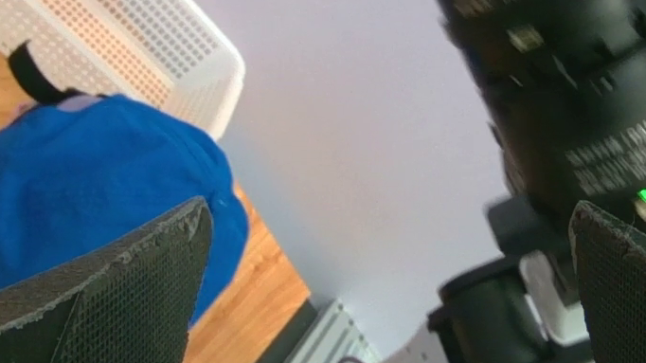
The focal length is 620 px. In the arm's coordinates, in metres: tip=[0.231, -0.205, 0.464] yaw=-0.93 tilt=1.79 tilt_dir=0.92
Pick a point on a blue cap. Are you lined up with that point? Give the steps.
Blue cap: at (83, 198)
Spot straight below the gripper: below the image
Offset right in the image ≈ -0.015 m
Offset up in the image ≈ 0.184 m
Image right, in the arm's axes = (cos(yaw), sin(yaw)) = (cos(-0.93), sin(-0.93)) = (0.598, -0.802)
Image up, in the arm's axes = (-sin(yaw), cos(yaw)) = (0.802, 0.598)
Move = offset right × image right + offset up × image up = -0.015 × (0.598, -0.802) + 0.184 × (0.802, 0.598) = (0.139, 0.122) m
New position = tip + move = (0.231, -0.205) + (0.139, 0.122) = (0.370, -0.083) m
Length of the move = √(0.139² + 0.122²) = 0.185 m
Lined up (within 0.02 m)? 0.185 ≥ 0.02, so no
